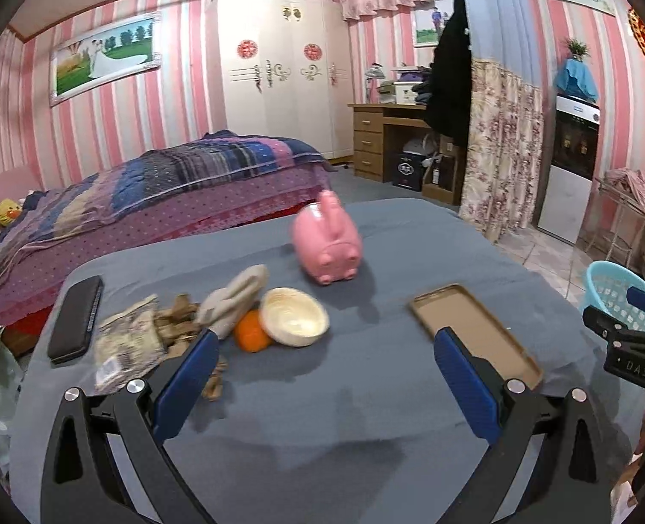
[request] How far off is the bed seen at (154,191) from whoever took this picture (mm)? Just the number.
[reply] 877
[request] Which is farther from the spot the photo was taken from, the spot at pixel (199,221) or the spot at pixel (441,147)?
[reply] spot at pixel (441,147)
[request] What's the range from the camera to the spot at pixel (315,130) (mm)? Just the number.
[reply] 2653
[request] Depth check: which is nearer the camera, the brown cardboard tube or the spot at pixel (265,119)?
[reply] no brown cardboard tube in this image
